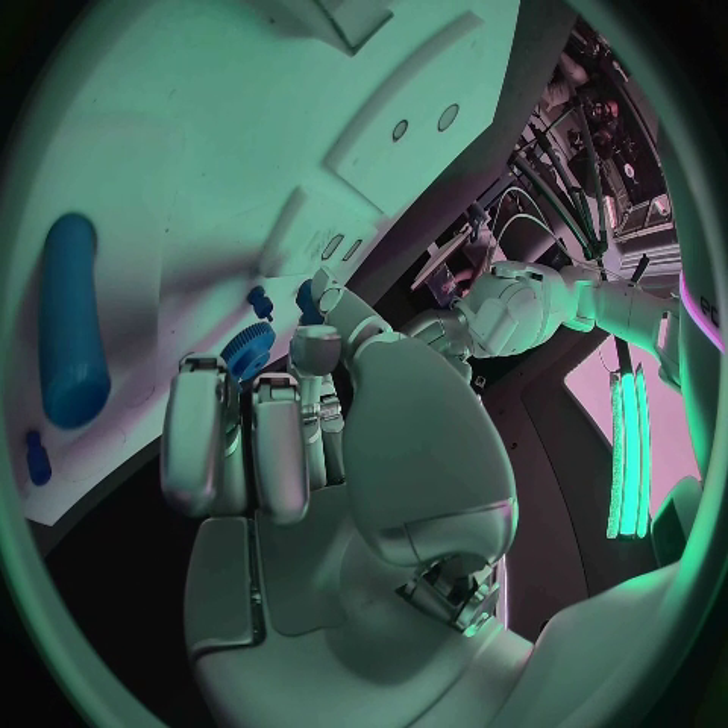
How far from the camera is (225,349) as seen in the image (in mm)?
148

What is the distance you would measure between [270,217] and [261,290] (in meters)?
0.050

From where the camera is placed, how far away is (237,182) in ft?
0.205

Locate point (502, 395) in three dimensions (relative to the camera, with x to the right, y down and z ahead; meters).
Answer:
(1.884, 0.326, 2.270)

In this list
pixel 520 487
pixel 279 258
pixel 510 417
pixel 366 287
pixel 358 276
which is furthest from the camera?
pixel 510 417

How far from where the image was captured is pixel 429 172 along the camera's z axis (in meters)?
0.158

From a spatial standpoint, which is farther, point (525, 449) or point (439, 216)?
point (525, 449)

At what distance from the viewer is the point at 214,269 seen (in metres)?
0.085

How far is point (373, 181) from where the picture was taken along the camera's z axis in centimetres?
11.6

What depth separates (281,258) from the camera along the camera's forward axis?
116mm

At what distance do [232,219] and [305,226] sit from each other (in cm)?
4.6

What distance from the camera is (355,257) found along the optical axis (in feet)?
0.664

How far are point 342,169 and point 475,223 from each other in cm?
141.9

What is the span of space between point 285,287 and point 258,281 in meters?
0.037

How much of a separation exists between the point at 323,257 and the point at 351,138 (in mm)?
82

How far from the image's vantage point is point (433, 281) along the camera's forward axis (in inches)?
73.89

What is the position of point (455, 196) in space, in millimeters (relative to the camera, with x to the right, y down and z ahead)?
(183, -251, 310)

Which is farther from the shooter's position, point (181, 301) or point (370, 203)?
point (370, 203)

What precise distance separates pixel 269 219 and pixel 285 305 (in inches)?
3.91

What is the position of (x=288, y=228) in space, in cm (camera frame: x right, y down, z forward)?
(-3.9, -6.1, 10.1)

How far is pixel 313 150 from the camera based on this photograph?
0.077 m

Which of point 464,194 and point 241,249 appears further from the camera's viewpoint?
point 464,194

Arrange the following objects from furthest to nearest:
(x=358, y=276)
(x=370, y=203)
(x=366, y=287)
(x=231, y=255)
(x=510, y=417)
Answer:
(x=510, y=417) > (x=366, y=287) > (x=358, y=276) > (x=370, y=203) > (x=231, y=255)
